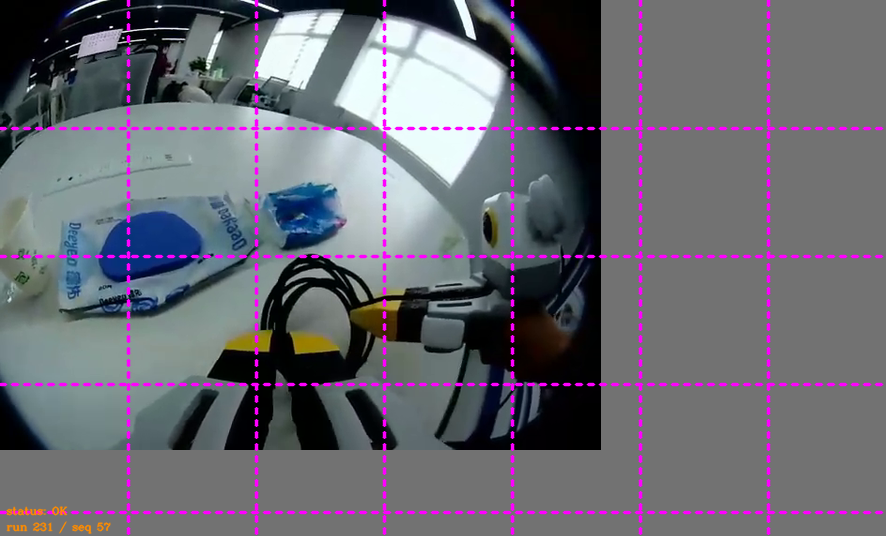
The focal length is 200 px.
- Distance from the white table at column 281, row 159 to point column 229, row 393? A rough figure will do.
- 39 cm.
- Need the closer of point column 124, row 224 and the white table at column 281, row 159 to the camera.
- Point column 124, row 224.
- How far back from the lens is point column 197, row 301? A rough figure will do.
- 16 cm.
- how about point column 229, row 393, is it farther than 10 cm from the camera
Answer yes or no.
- No.
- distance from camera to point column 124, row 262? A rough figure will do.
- 13 cm.
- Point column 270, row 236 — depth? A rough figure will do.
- 23 cm.
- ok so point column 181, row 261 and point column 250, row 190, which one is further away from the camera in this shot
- Point column 250, row 190.
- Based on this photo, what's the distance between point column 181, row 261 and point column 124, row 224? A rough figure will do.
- 9 cm.
